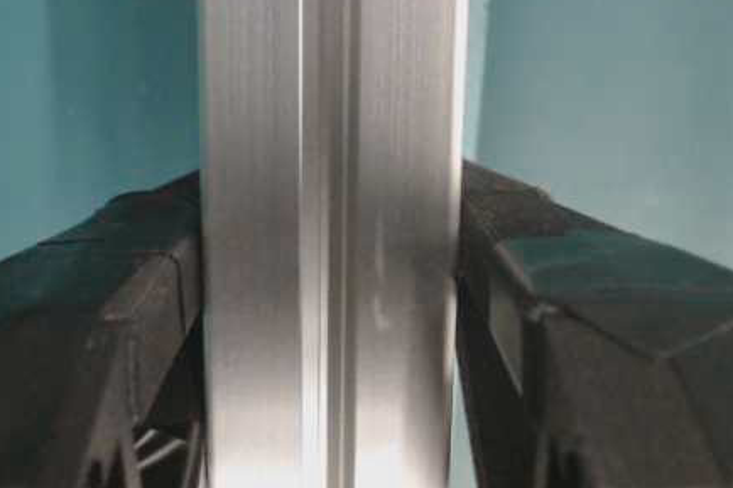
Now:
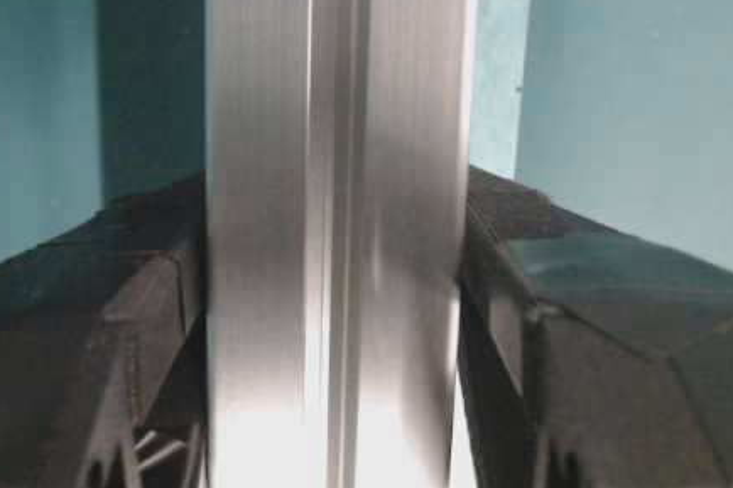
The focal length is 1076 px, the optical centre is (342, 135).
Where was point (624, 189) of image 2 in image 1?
[568, 39]
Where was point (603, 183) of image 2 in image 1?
[552, 33]
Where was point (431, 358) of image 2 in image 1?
moved
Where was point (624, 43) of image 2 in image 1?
out of view
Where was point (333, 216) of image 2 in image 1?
moved
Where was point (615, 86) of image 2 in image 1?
out of view
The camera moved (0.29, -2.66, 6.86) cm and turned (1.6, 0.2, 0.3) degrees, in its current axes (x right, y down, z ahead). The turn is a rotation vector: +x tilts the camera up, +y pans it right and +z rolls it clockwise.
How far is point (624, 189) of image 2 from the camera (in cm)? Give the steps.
Match in image 1: (568, 39)
Lens distortion: small
Corrected for the turn = (568, 39) rotated by (-1.6, -0.2, -0.3) degrees = (563, 68)
Disparity in y = 68 - 189 = -121 px
Pixels from centre = 68 - 135 = -67 px
Depth = (focal length · move down - pixels from centre · move ahead) / disparity = (1076 · (-2.66) - (-67) · 6.86) / (-121) = (-2862.16 - (-459.62)) / (-121) = -2402.54 / (-121) = 19.9 cm
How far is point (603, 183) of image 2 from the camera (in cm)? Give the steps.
Match in image 1: (552, 33)
Lens distortion: small
Corrected for the turn = (552, 33) rotated by (-1.6, -0.2, -0.3) degrees = (547, 62)
Disparity in y = 62 - 183 = -121 px
Pixels from centre = 62 - 135 = -73 px
Depth = (focal length · move down - pixels from centre · move ahead) / disparity = (1076 · (-2.66) - (-73) · 6.86) / (-121) = (-2862.16 - (-500.78)) / (-121) = -2361.38 / (-121) = 19.5 cm
